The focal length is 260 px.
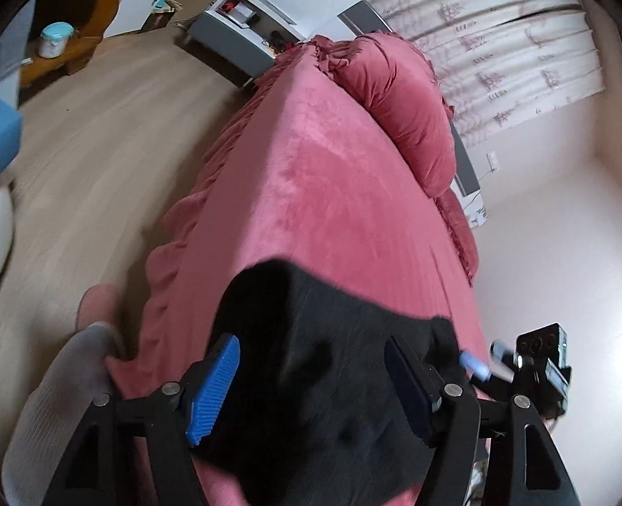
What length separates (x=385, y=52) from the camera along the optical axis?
0.72 m

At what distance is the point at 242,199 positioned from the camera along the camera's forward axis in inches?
11.11

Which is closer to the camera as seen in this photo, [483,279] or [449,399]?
[449,399]

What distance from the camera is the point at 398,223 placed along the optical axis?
0.52m

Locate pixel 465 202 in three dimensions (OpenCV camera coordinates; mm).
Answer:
(1501, -505, 2154)

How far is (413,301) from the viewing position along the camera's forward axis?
0.41m

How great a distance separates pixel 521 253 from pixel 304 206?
8.553 ft

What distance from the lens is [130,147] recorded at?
1.963 ft

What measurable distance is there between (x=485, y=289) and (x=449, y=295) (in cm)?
185.6

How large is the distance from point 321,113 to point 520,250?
8.213 feet

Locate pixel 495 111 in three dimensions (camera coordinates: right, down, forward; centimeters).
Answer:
(145.0, -114.6, 141.0)

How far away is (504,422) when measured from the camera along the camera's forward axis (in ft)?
0.16

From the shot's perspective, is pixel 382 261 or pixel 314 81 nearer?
pixel 382 261

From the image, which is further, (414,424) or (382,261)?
(382,261)

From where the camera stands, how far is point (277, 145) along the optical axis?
0.33 m

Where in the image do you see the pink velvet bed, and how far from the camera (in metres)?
(314, 186), 0.320 metres

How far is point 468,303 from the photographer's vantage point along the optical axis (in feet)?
3.36

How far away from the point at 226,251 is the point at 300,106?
0.34 metres
